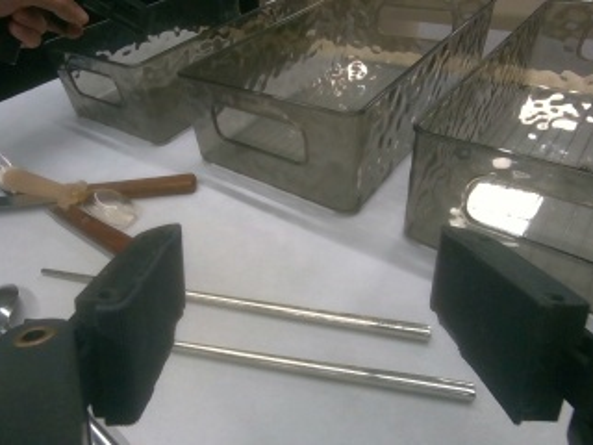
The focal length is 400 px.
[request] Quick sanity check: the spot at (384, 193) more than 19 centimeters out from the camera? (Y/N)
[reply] Y
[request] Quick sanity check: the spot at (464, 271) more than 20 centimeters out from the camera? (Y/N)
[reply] N
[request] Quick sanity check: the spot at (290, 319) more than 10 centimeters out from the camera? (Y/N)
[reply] Y
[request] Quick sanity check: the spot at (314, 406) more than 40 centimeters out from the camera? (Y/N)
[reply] N
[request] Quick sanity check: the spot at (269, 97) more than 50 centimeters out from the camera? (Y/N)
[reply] N
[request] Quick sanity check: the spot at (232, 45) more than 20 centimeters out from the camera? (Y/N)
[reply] Y
